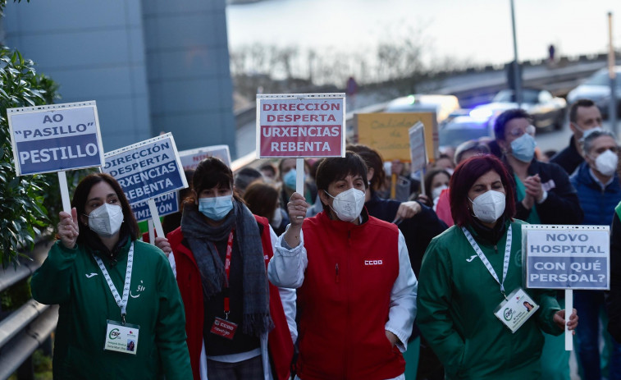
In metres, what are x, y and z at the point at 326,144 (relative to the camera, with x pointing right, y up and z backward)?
(0.09, 0.27, -5.34)

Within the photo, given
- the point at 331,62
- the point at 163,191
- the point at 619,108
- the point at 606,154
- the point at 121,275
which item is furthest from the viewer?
the point at 331,62

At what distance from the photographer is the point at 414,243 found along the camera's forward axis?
253 inches

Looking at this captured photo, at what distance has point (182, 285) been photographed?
217 inches

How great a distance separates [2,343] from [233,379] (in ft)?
6.37

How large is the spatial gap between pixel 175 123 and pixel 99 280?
17.2 m

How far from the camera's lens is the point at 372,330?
500 centimetres

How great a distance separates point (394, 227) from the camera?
17.0ft

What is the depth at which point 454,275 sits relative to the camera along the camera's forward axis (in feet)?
16.0

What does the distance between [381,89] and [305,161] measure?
120ft

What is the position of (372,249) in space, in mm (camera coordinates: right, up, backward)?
(351, -333, -5055)

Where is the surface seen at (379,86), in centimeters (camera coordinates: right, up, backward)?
(374, 560, -4866)

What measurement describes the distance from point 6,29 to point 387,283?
15247 mm

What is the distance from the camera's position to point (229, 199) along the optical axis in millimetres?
5629

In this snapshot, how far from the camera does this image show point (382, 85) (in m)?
48.5

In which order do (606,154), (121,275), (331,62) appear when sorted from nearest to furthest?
(121,275)
(606,154)
(331,62)

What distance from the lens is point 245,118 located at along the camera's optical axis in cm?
4247

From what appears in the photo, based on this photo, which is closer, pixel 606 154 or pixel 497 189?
pixel 497 189

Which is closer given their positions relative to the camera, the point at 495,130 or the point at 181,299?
the point at 181,299

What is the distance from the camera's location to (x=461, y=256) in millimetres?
4910

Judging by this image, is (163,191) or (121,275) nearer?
(121,275)

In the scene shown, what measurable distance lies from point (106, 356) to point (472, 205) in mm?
2175

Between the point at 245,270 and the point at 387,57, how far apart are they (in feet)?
138
